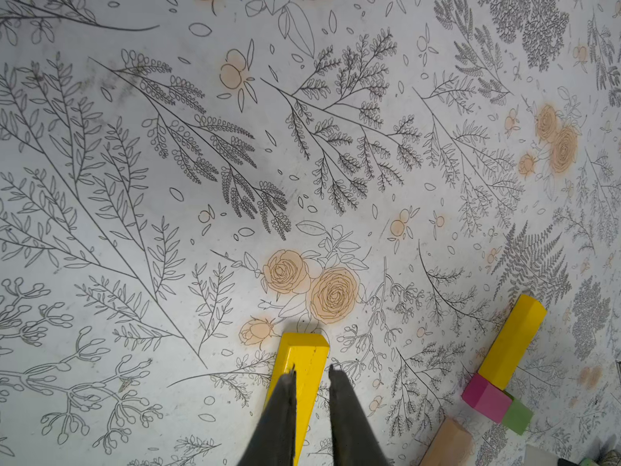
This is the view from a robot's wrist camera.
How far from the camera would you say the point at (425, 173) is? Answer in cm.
19.4 centimeters.
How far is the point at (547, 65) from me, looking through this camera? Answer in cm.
22.3 centimeters.
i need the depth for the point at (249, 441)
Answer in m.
0.063 meters.
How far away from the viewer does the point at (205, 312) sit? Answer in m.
0.150 meters.
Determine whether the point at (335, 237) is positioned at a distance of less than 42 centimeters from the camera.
Yep.
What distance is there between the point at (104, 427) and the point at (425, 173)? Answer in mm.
246 millimeters.
